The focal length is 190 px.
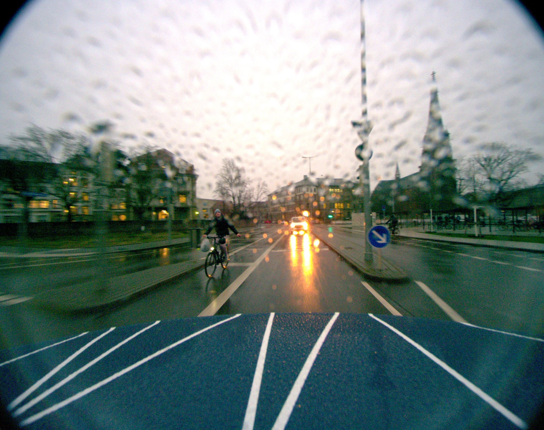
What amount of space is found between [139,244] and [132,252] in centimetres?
368

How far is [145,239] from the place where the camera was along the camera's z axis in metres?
17.5

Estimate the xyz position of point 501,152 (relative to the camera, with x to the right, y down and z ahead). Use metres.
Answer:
(57.18, -16.18, 47.81)

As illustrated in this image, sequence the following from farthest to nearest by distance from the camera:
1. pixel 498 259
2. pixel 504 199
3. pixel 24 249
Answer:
pixel 504 199 > pixel 24 249 > pixel 498 259

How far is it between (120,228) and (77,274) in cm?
3829

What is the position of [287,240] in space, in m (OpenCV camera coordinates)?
(1.18, 1.89, 15.18)

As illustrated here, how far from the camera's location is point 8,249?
1262 centimetres

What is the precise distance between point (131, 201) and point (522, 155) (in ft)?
298

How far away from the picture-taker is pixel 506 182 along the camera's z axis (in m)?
46.8

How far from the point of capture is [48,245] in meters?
14.0

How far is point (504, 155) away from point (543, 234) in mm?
52738

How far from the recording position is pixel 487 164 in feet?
156

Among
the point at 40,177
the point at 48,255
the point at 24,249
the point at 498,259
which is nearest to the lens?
the point at 498,259

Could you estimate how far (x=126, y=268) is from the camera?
7.71m

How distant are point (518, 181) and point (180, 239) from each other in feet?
247

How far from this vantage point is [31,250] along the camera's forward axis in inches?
484

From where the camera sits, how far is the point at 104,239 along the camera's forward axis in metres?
17.1

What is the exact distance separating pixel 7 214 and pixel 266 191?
73.6m

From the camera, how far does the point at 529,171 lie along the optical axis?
44885 millimetres

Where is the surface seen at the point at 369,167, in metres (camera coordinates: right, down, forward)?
(2.91, -1.51, 5.78)

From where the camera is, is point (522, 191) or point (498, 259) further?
point (522, 191)

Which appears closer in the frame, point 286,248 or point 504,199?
point 286,248
